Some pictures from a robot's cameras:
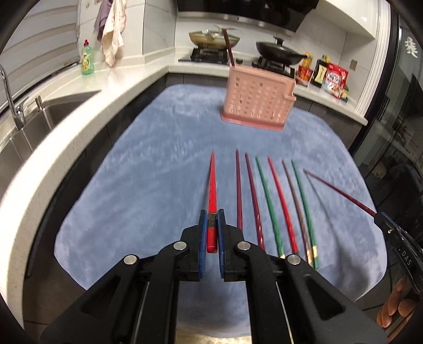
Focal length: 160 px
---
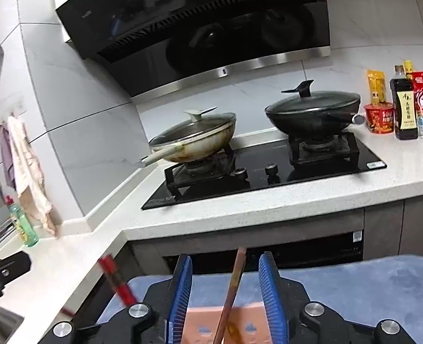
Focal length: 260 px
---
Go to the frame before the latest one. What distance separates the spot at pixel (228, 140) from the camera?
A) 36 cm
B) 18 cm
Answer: A) 36 cm
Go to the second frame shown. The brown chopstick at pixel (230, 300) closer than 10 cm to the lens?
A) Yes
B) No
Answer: B) No
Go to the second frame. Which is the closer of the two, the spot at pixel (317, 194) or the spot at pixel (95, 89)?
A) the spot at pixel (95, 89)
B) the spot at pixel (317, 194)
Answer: B) the spot at pixel (317, 194)
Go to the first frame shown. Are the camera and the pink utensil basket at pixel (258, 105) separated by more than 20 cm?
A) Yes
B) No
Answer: A) Yes
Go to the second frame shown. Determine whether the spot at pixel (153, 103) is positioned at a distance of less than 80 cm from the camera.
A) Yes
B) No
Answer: B) No
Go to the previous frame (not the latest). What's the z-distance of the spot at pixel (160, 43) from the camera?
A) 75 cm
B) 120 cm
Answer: A) 75 cm
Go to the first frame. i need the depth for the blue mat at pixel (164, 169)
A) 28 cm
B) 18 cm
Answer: A) 28 cm
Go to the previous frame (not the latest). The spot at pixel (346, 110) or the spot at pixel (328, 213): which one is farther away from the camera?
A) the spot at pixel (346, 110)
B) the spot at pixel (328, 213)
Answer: A) the spot at pixel (346, 110)
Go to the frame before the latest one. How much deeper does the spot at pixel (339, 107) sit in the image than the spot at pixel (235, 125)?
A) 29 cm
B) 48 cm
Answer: A) 29 cm
